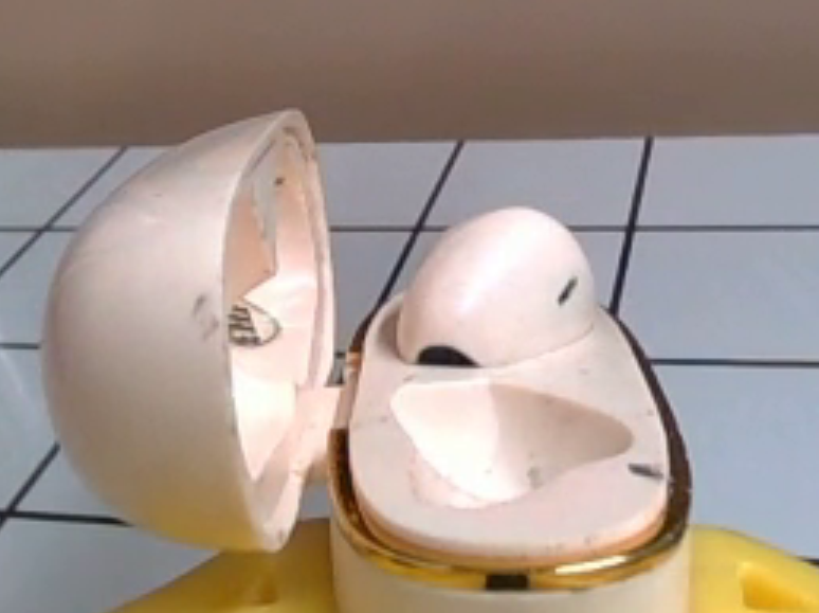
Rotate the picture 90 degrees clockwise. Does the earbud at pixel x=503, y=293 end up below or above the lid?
Below.
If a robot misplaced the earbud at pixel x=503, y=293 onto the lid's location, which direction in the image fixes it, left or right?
Right.
